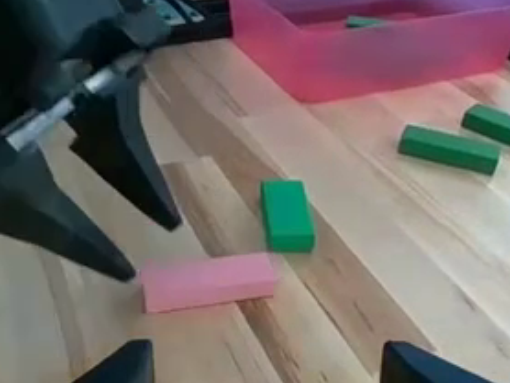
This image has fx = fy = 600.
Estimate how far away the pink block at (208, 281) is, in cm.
34.7
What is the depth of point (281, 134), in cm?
49.4
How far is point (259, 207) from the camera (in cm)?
41.5
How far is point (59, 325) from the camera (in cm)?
32.9
